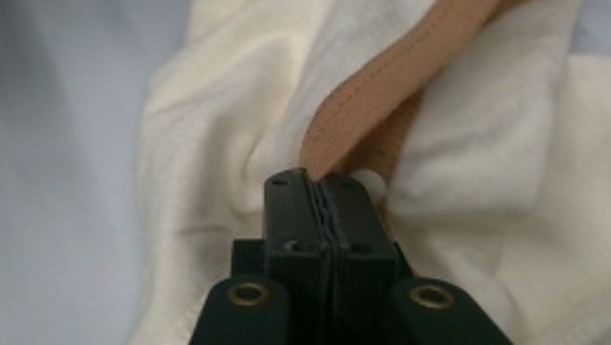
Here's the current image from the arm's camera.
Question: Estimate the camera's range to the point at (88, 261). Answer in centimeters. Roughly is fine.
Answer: About 14cm.

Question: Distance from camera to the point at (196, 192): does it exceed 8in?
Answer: nope

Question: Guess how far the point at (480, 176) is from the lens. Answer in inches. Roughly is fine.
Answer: Maybe 4in.

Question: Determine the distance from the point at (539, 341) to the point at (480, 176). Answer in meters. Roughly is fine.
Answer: Close to 0.03m.

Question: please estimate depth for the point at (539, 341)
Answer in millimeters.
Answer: 94mm from the camera.

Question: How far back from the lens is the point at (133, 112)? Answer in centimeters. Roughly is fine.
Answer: Looks like 16cm.

